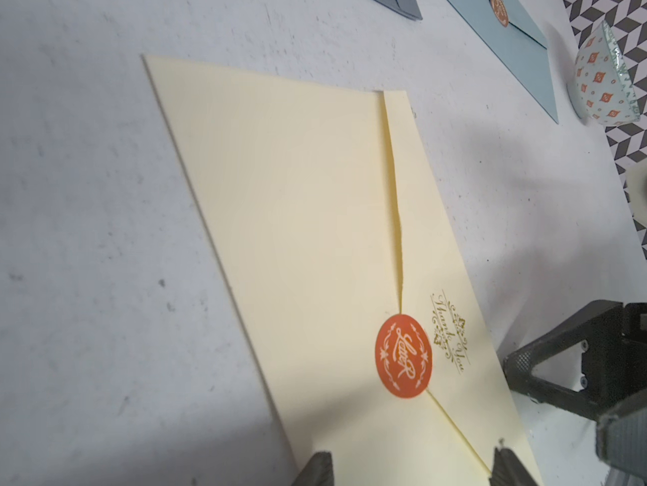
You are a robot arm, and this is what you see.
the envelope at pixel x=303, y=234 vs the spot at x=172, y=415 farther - The envelope at pixel x=303, y=234.
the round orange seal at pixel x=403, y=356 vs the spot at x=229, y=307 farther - The round orange seal at pixel x=403, y=356.
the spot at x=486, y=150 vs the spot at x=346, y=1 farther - The spot at x=486, y=150.
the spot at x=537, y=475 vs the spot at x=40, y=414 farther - The spot at x=537, y=475.
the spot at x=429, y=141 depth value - 0.183 m.
